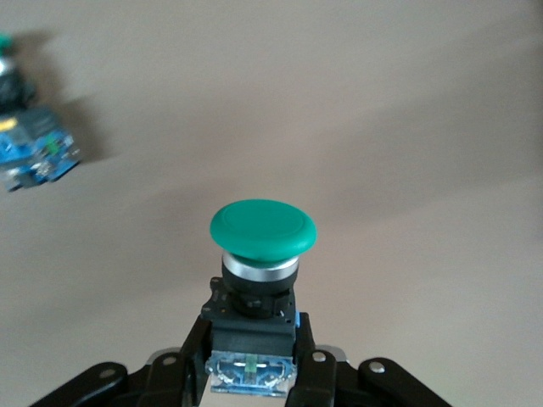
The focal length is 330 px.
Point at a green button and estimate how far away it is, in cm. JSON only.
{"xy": [255, 229], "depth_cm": 11.7}
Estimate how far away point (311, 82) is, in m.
0.20
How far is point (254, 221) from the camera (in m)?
0.12
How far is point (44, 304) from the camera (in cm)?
27.0
